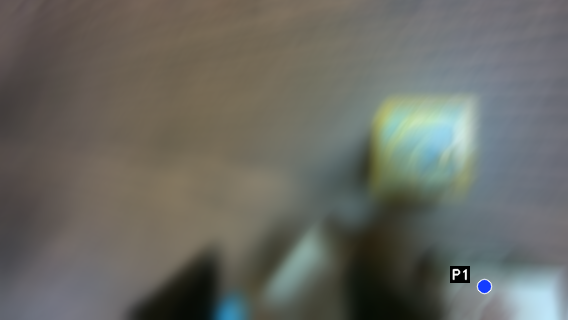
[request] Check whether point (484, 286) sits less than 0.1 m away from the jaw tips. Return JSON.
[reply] {"answer": true}
